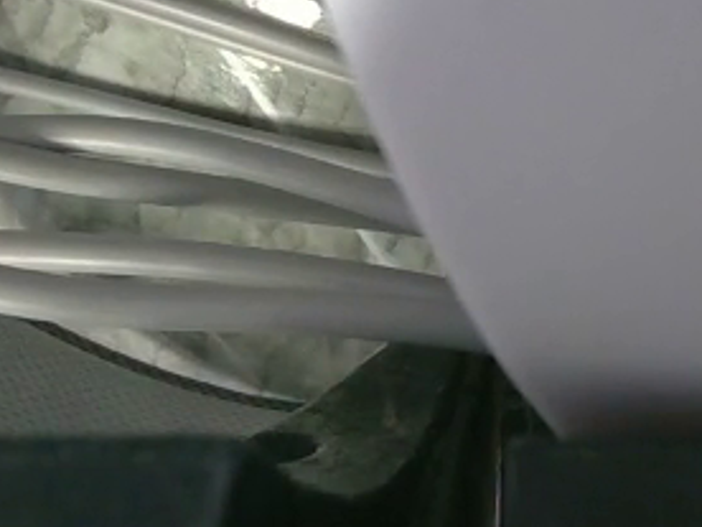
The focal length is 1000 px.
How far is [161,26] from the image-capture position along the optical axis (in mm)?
155

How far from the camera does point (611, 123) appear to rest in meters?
0.05

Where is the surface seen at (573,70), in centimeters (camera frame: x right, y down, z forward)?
(1.2, -1.0, 5.2)

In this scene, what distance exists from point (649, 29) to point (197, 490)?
31 mm

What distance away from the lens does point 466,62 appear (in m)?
0.05

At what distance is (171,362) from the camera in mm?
196

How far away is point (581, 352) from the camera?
0.06 m

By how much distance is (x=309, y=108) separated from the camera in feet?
0.51

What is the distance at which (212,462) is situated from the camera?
36 mm

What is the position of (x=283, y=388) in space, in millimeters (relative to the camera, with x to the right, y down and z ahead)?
(-12, 23, 194)

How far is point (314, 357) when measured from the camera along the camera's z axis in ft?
0.62

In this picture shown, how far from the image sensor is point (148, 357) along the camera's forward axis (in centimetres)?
19.6

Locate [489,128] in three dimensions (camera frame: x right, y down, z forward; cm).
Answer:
(0.8, -0.8, 5.6)
